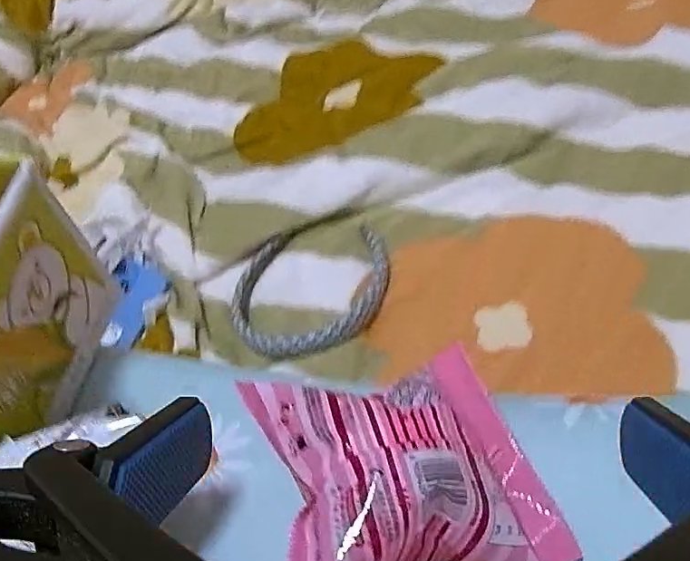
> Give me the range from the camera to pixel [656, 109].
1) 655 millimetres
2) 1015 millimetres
1
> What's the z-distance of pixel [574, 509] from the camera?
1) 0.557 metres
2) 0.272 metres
2
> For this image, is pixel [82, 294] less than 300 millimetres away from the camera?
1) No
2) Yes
1
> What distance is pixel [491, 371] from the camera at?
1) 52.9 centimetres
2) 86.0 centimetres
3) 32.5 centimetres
1
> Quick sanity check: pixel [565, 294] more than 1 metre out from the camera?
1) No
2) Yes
1
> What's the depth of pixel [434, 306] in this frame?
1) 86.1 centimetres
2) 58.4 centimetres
2
